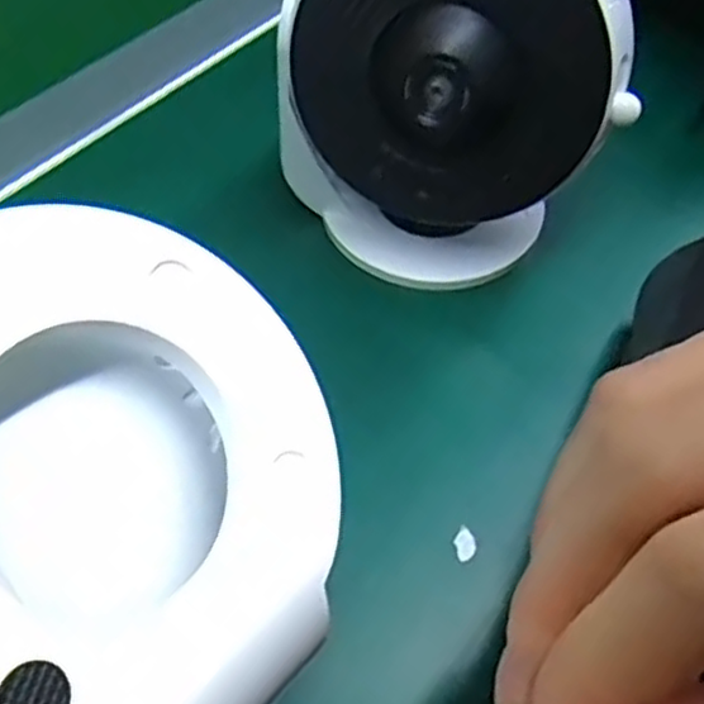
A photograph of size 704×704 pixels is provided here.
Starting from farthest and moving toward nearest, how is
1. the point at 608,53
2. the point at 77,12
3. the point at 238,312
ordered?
the point at 77,12
the point at 608,53
the point at 238,312

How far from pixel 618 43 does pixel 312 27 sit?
0.300 feet

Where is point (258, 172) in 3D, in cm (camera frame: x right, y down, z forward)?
(-3.5, -6.7, 31.6)

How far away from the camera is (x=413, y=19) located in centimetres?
24.5

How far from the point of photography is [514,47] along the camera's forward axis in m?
0.242

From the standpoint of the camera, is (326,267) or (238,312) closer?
(238,312)

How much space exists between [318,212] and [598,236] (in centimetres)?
10.7

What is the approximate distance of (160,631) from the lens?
0.136 meters

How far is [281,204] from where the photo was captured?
32.0 cm

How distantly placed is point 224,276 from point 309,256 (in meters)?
0.168

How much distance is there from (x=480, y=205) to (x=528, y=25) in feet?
0.186

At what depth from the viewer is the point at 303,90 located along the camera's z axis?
0.268 m

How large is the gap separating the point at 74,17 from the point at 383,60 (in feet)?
2.582

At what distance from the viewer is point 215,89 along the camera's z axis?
0.304 meters

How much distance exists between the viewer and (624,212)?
0.324 meters

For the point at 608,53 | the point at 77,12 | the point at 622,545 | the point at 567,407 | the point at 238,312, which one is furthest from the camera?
the point at 77,12

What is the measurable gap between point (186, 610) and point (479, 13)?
0.598 feet

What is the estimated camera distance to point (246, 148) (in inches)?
12.34

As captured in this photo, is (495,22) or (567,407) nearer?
(495,22)

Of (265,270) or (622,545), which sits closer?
(622,545)

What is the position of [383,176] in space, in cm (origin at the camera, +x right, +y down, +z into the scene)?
(1.0, -5.7, 27.5)

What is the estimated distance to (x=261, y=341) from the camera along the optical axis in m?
0.157

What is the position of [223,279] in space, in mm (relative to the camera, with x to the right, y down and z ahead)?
(-24, -13, 156)
